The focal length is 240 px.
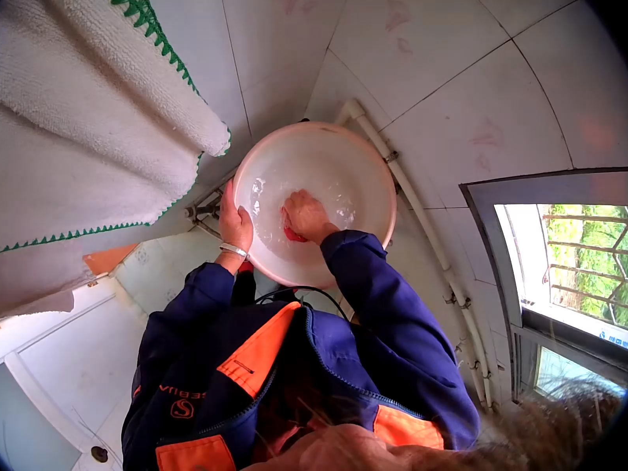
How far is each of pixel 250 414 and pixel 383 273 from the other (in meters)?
0.29

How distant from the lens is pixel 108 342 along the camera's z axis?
788 millimetres

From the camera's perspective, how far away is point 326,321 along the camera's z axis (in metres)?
0.28

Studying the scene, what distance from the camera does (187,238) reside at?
45.59 inches

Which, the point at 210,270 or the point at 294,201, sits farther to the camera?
the point at 294,201

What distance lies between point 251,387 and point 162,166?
232mm

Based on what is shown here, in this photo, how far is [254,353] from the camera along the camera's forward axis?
0.20m

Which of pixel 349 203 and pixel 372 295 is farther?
pixel 349 203

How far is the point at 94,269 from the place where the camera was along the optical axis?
1069 millimetres

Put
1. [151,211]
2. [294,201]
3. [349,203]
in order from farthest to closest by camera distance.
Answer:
1. [349,203]
2. [294,201]
3. [151,211]

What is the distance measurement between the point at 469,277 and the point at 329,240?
0.36 metres

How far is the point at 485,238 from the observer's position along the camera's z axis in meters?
0.38

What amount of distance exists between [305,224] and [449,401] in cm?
43.1

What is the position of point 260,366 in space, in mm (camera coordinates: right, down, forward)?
(-46, 120, 194)

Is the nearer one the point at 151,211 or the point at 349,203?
the point at 151,211

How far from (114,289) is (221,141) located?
4.682ft

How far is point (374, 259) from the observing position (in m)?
0.40

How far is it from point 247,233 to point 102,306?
4.115ft

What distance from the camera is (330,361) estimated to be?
0.747ft

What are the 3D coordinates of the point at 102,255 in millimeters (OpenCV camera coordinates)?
(-1284, 133, 1057)

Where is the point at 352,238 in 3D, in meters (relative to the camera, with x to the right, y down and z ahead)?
(0.072, 0.006, 0.450)

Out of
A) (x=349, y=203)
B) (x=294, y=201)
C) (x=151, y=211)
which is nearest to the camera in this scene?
(x=151, y=211)

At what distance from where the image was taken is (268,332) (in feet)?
0.75
